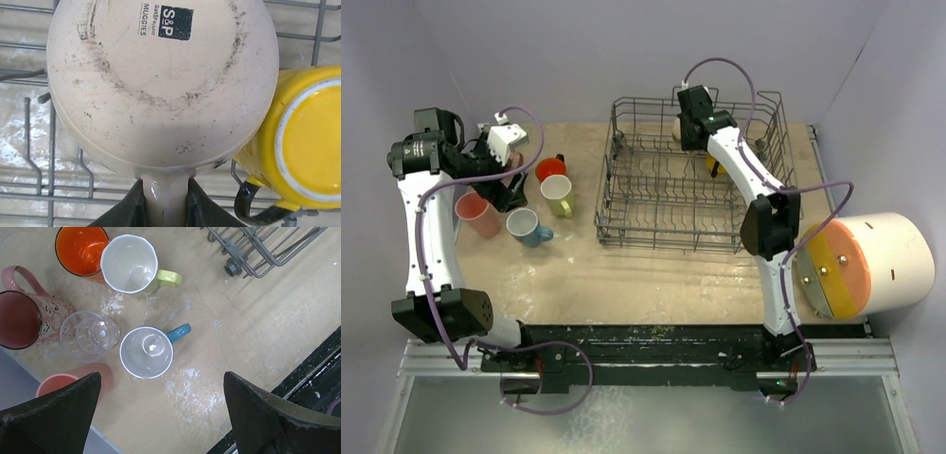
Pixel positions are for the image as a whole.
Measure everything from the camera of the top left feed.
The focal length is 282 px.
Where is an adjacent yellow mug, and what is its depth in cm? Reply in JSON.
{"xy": [332, 137], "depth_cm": 15.6}
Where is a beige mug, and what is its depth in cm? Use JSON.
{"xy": [164, 71], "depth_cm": 10.4}
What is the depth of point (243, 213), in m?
0.221
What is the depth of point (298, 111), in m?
0.151
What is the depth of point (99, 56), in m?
0.104
